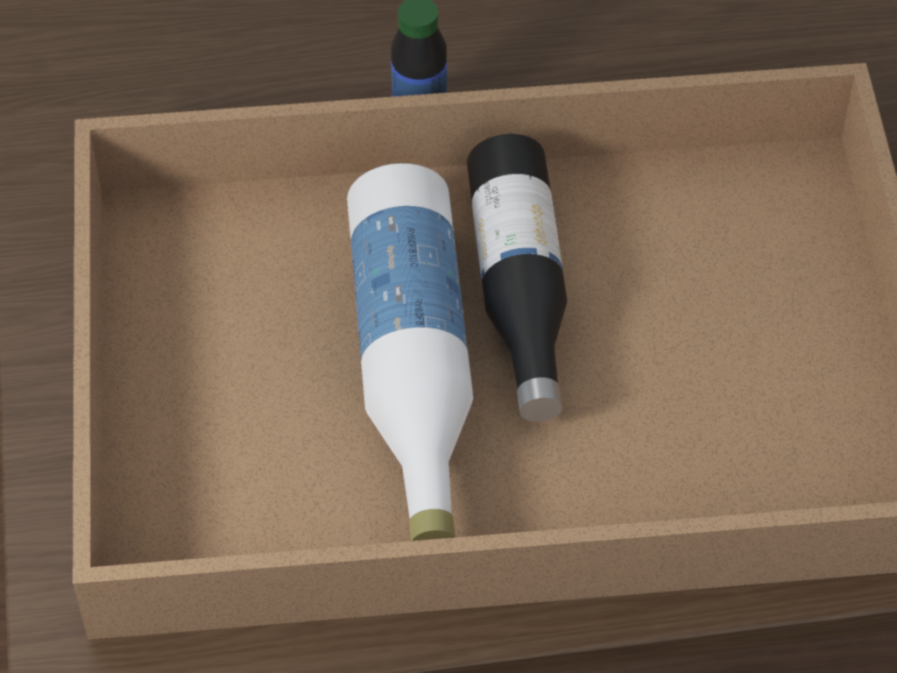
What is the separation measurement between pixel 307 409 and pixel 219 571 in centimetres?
19.6

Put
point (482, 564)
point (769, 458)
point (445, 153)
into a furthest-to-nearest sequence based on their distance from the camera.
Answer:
point (445, 153), point (769, 458), point (482, 564)

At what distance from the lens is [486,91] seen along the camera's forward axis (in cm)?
174.4

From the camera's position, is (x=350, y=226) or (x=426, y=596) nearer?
(x=426, y=596)

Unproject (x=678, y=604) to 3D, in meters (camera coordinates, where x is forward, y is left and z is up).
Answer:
(1.569, -0.156, -0.182)

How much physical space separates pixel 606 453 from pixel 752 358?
0.137m

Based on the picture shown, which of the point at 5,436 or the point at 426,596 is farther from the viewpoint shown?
the point at 5,436

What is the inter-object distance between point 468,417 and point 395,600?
0.167 meters

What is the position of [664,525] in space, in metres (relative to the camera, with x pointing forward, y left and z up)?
(1.519, -0.142, -0.124)

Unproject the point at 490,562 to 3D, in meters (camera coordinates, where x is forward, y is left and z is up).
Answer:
(1.521, -0.027, -0.148)

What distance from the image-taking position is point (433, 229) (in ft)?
5.477

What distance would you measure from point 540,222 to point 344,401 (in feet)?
0.640

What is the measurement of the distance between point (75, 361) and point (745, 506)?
1.562ft

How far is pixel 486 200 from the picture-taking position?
1708mm

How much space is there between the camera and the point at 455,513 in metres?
1.609

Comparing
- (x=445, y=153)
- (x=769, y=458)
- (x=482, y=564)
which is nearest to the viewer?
(x=482, y=564)

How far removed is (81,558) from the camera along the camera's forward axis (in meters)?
1.506

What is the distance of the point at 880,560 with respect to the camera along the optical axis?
61.72 inches

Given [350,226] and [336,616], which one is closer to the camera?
[336,616]

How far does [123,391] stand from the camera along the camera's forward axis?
1671 mm

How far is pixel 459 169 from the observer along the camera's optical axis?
1.793 metres

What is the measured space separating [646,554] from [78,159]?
20.42 inches

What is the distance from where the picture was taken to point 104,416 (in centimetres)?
165.8
